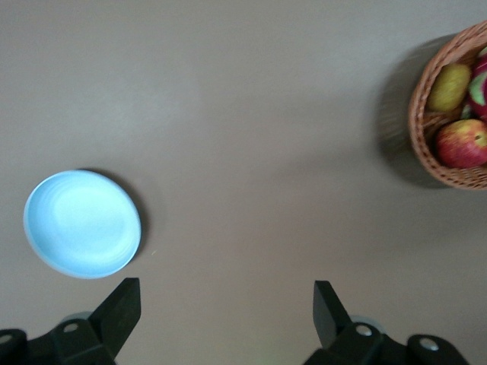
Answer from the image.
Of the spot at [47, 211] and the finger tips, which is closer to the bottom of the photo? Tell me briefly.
The finger tips are nearer the bottom of the photo than the spot at [47, 211].
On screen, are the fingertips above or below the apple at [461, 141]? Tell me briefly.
The fingertips appear below the apple at [461, 141] in the picture.
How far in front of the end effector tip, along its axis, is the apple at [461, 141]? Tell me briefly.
The along-axis distance from the fingertips to the apple at [461, 141] works out to 26.6 centimeters.
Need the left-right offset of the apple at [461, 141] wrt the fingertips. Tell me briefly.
Measured sideways from the fingers, the position of the apple at [461, 141] is 31.9 centimeters right.
